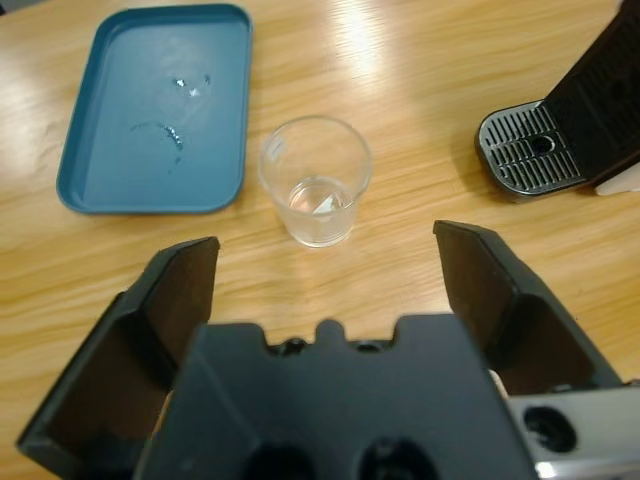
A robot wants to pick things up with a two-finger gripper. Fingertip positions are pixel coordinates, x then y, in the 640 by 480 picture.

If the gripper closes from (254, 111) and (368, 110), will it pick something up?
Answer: No

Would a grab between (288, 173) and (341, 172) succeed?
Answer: No

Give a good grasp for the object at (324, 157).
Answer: [[251, 179], [376, 168]]

